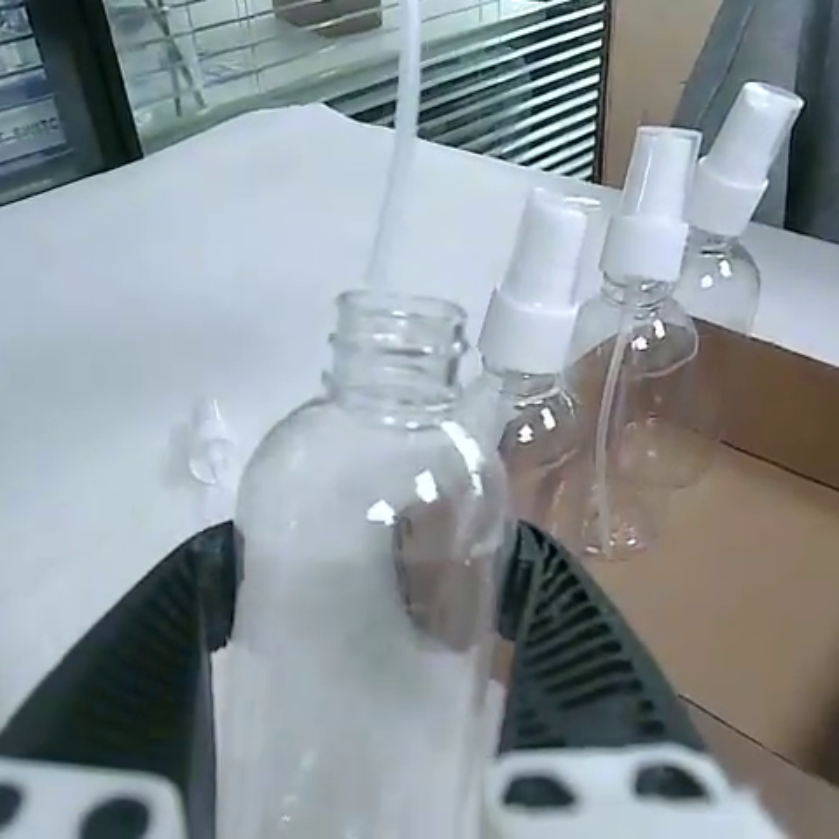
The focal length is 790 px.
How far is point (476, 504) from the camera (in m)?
0.12
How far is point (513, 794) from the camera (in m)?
0.07
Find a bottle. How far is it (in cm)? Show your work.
Position in the image: (353, 734)
Endpoints: (244, 561), (493, 577)
Apparent span = √((493 - 244)² + (577 - 561)²) = 250 px
Physical span ≈ 3.8 cm
Distance = focal length × physical span / apparent span = 790 × 3.8 / 250 = 12.0 cm
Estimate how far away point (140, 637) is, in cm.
9.9
